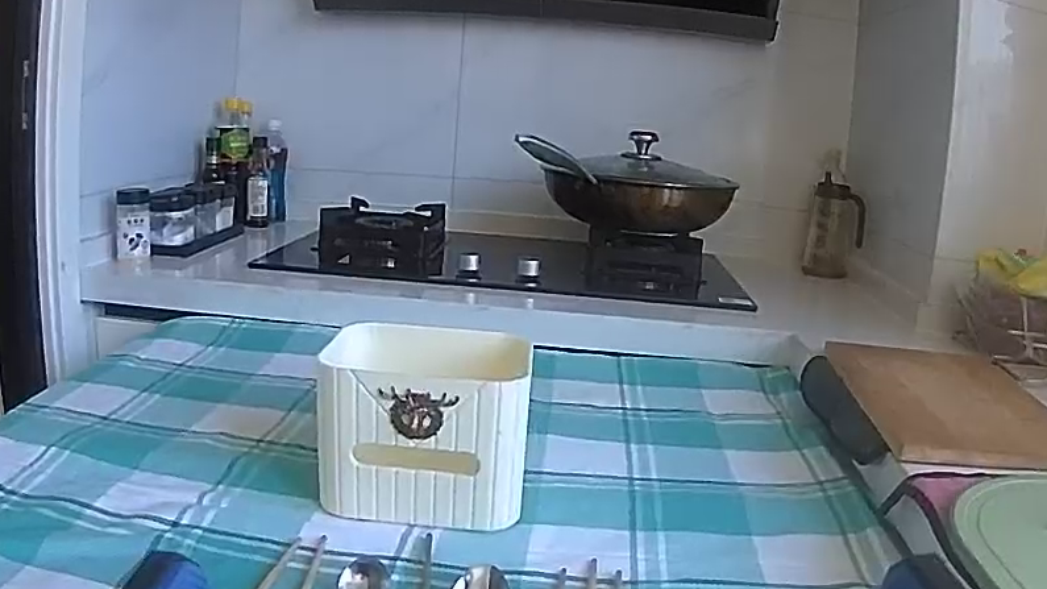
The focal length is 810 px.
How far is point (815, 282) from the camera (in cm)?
138.2
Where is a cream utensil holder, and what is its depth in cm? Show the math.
Location: (419, 406)
Opposite edges: (317, 418), (526, 433)
Size in the image = √((526 - 317)² + (433 - 418)²) = 210 px
Actual size ≈ 15.6 cm
Depth = focal length · actual size / size in the image = 810 · 15.6 / 210 = 60.2 cm
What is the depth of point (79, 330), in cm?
107.3
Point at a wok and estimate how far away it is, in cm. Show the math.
Location: (617, 193)
Opposite edges: (545, 182), (735, 182)
Size in the image = 735 - 545 = 190 px
Actual size ≈ 29.9 cm
Depth = focal length · actual size / size in the image = 810 · 29.9 / 190 = 127.5 cm
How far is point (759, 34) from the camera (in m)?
1.40
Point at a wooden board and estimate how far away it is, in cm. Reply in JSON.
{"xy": [938, 406], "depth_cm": 71.0}
